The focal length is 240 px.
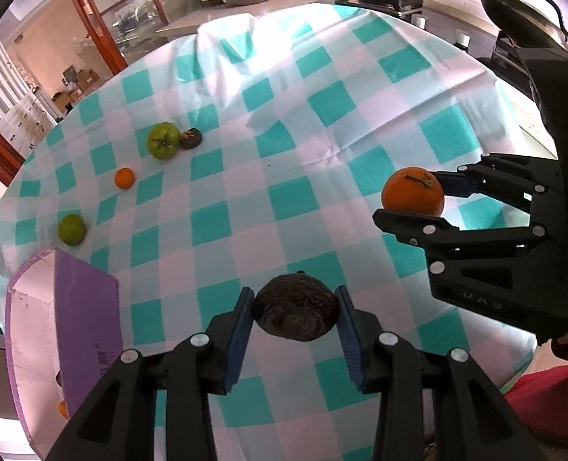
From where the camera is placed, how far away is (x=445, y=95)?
19.8 cm

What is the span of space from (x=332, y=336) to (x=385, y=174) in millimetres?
207

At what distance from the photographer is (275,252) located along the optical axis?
282 millimetres

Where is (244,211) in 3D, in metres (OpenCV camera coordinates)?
(-0.051, -0.025, 0.315)

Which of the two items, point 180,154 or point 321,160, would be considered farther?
point 180,154

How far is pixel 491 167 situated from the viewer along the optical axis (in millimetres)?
123

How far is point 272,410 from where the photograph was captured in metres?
0.203

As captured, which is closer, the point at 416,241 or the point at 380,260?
the point at 416,241

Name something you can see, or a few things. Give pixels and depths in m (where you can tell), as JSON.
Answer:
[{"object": "purple box", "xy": [78, 313]}, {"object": "green tomato", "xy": [163, 141], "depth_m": 0.355}, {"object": "small dark fruit", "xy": [191, 137], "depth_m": 0.380}, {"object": "green lime", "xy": [72, 230]}, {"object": "dark brown wrinkled fruit", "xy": [295, 308], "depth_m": 0.110}, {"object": "dark pan", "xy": [525, 9]}]

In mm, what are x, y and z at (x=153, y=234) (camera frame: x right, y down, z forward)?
(-196, 5, 328)

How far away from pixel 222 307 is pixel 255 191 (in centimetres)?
15.7

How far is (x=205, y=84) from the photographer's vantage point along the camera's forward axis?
14.65 inches

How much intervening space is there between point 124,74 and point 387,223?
1.603ft

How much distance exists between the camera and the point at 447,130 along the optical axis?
0.704 ft

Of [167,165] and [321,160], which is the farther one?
[167,165]

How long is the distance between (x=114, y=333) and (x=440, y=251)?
1.202 feet

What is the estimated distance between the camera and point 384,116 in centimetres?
25.6

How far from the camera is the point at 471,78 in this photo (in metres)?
0.170
